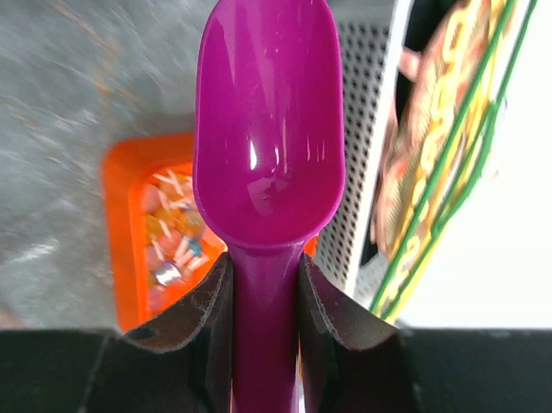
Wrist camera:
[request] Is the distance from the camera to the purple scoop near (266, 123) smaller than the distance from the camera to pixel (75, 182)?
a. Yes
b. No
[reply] a. Yes
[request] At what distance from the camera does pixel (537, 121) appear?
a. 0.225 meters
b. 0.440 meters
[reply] b. 0.440 meters
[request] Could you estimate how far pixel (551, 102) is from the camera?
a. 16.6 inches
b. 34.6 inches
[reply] a. 16.6 inches
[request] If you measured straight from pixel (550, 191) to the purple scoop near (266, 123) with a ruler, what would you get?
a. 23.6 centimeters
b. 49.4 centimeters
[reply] b. 49.4 centimeters
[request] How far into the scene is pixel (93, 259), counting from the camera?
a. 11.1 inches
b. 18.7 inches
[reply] a. 11.1 inches
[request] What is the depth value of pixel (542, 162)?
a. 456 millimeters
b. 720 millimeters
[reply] a. 456 millimeters
